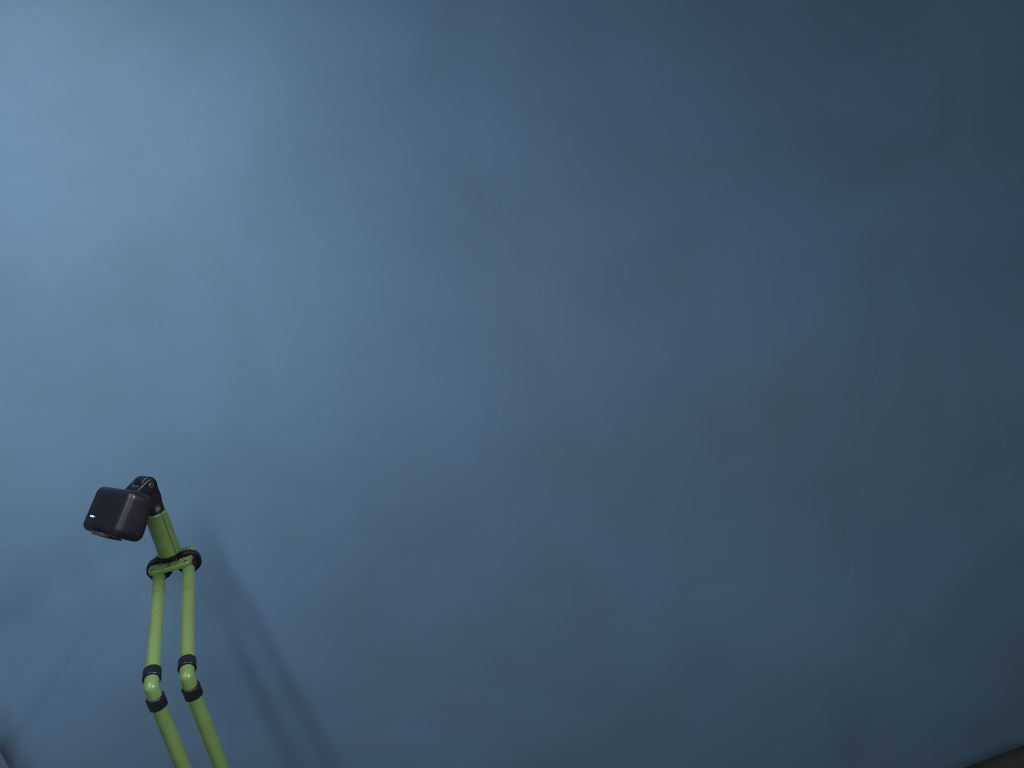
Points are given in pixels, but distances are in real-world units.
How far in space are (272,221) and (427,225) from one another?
0.260m

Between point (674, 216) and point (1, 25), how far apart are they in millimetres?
1120

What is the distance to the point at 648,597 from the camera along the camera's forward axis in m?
1.610

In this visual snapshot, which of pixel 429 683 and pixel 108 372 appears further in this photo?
pixel 429 683

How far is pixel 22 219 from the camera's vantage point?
3.731 ft

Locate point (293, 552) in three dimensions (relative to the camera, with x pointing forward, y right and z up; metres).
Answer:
(1.387, -0.414, -0.320)

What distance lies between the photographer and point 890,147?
1459mm

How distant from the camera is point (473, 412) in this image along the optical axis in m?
1.398

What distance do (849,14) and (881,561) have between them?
120.2cm

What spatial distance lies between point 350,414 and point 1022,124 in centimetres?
149.0

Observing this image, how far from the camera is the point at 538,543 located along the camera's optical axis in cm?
150.8

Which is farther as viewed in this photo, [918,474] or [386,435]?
[918,474]

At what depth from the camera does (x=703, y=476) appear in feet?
5.120

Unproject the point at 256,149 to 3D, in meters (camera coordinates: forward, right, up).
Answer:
(1.189, -0.415, 0.381)

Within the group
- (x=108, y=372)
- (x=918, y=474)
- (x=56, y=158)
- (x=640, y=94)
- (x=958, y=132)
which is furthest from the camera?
(x=918, y=474)

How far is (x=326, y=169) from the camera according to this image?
1222mm

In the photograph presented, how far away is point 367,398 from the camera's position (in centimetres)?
134.2

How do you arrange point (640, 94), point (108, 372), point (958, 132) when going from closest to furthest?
1. point (108, 372)
2. point (640, 94)
3. point (958, 132)

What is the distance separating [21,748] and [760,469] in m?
1.553

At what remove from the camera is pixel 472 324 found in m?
1.352

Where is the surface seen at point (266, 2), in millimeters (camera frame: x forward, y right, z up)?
(1138, -382, 593)

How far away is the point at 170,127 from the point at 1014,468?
1.953 m

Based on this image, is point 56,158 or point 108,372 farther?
point 108,372
